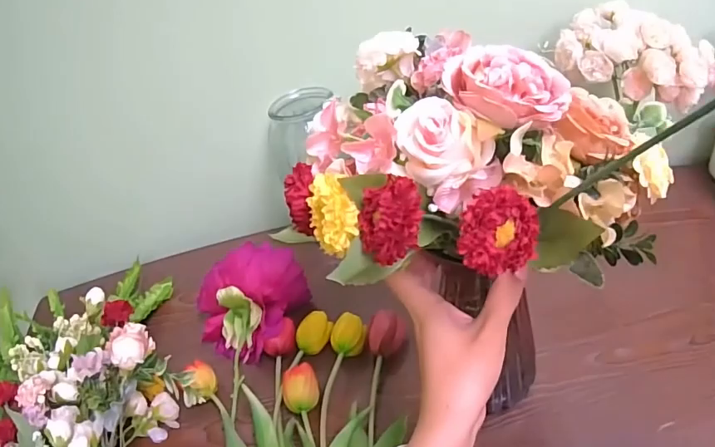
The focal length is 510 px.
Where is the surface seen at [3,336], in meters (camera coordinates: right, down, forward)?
(-0.503, 0.120, 0.580)

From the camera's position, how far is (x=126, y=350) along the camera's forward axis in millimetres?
456

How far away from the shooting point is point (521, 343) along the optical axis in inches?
17.23

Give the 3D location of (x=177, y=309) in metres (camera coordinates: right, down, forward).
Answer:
(-0.249, 0.107, 0.666)

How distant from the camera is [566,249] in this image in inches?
10.17

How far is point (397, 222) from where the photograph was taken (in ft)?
0.782

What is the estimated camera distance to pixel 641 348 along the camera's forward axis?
1.565 ft

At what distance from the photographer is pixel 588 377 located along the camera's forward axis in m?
0.462

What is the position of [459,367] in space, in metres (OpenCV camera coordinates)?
(0.060, 0.086, 0.292)

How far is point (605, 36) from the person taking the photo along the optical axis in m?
0.464

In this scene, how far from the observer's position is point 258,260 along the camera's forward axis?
58.0 cm

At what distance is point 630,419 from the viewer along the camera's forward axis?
413 millimetres
